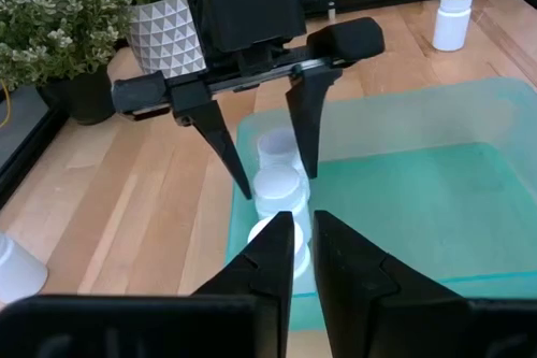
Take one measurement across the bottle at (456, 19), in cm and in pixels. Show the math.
True size ≈ 4.2 cm
Endpoints: (436, 16), (469, 22)
Apparent size = √((469 - 436)² + (22 - 16)²) = 34 px
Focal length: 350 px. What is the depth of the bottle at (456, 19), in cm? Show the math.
Distance = focal length × true size / apparent size = 350 × 4.2 / 34 = 43.2 cm
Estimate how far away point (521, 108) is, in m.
0.294
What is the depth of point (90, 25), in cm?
40.2
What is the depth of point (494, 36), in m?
0.497
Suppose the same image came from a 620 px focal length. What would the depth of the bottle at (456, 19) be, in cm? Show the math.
Distance = focal length × true size / apparent size = 620 × 4.2 / 34 = 76.6 cm
